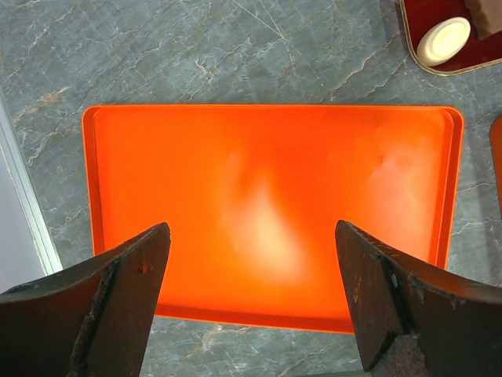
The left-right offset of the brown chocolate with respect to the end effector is 0.166 metres right.
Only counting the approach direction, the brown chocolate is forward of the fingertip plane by 0.151 metres.
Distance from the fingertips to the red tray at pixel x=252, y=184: 0.131 metres.
